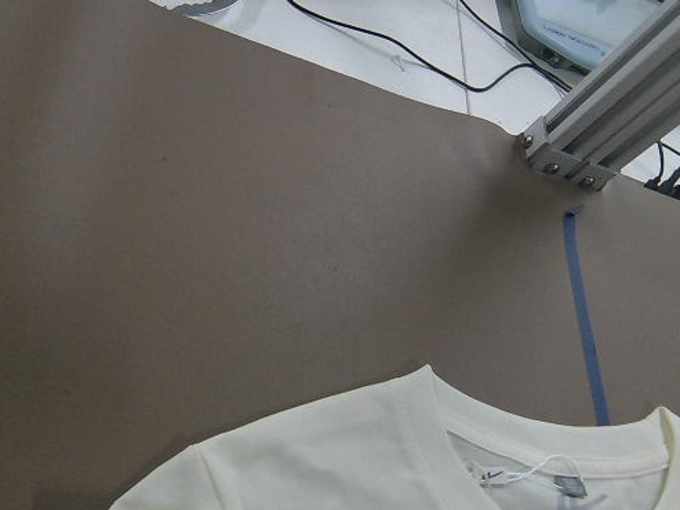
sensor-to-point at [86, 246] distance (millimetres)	295
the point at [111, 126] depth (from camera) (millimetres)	334
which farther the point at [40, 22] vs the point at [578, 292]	point at [578, 292]
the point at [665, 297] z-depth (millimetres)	466
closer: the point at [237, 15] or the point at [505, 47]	point at [237, 15]
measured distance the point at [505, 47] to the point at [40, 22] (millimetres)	548
